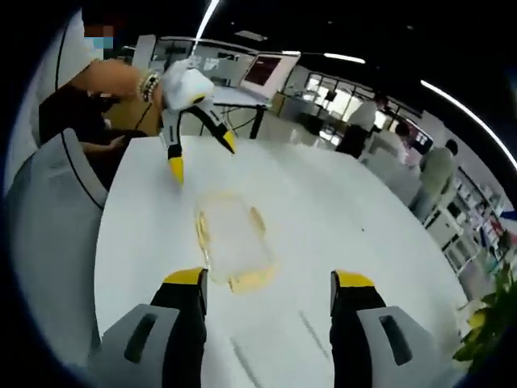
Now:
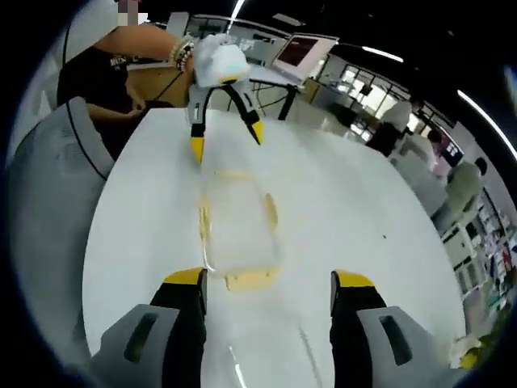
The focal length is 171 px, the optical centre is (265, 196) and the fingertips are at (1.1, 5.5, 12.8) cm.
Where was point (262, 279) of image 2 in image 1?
[261, 281]
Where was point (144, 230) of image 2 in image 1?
[147, 250]
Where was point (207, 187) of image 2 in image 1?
[196, 206]
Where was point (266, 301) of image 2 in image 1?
[266, 300]
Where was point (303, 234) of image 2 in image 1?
[289, 238]
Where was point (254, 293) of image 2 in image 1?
[256, 292]
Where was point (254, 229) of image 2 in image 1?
[246, 239]
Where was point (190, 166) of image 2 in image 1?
[174, 189]
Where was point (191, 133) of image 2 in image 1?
[169, 155]
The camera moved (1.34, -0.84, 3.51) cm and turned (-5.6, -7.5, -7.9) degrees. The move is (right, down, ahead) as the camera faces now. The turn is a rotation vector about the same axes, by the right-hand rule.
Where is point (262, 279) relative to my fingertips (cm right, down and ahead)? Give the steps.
Match in image 1: (261, 281)
Lens distortion: small
With the camera's turn undone = (261, 281) rotated by (5.6, 7.5, 7.9) degrees = (273, 261)
Shift in y = 261 - 279 = -18 px
Pixels from centre = 261 - 196 = 65 px
Depth = (focal length * move down - pixels from centre * move ahead) / shift = (171 * (-0.84) - 65 * 3.51) / (-18) = (-143.64 - 228.15) / (-18) = -371.79 / (-18) = 20.7 cm
Right of the camera ≈ -0.3 cm
Down from the camera ≈ 10.9 cm
Offset = (right, down, depth) - fingertips = (-0.3, 10.9, 20.7) - (1.1, 5.5, 12.8) = (-1.4, 5.4, 7.9) cm
Would closing now pinch that exact spot? no
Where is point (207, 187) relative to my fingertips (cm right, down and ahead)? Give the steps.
Match in image 1: (196, 206)
Lens distortion: too large to triangulate
Estimated depth ≈ 27.8 cm
Right of the camera ≈ -9.8 cm
Down from the camera ≈ -1.6 cm
Offset = (right, down, depth) - fingertips = (-9.8, -1.6, 27.8) - (1.1, 5.5, 12.8) = (-10.9, -7.1, 15.0) cm
Would closing now pinch that exact spot? no
